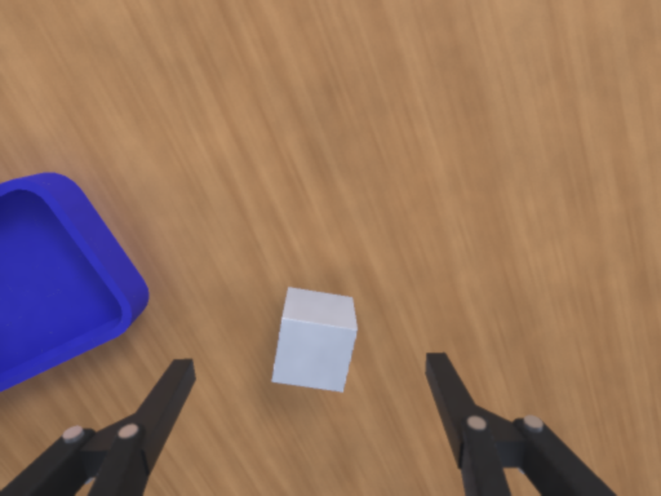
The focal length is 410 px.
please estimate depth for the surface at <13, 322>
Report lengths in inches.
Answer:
8.8 inches
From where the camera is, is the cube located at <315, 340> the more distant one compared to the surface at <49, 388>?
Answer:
Nope
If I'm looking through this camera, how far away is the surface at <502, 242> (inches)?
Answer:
8.5 inches
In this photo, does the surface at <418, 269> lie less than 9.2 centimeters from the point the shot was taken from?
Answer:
Nope
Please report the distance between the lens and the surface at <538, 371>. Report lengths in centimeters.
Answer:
24.2 centimeters
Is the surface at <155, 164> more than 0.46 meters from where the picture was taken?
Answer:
Nope
